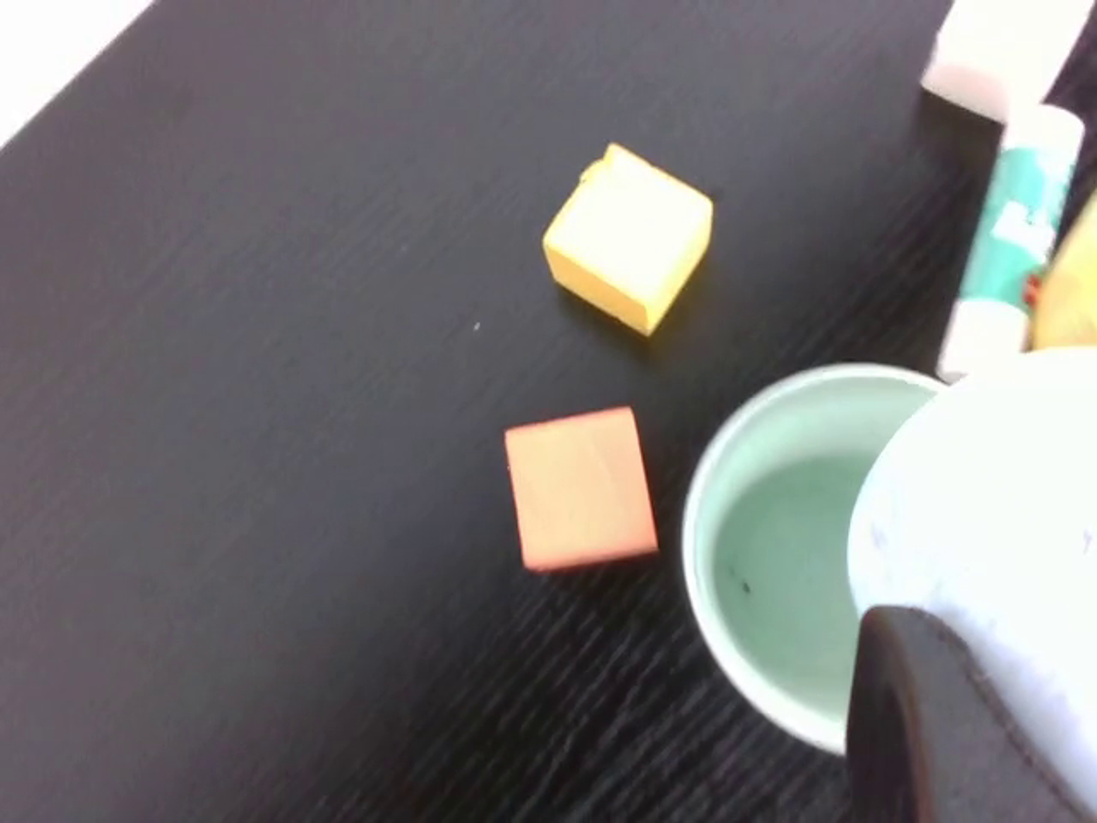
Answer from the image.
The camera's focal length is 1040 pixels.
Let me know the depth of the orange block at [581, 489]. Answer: 0.29 metres
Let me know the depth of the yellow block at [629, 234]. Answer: 0.31 metres
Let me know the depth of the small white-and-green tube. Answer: 0.30 metres
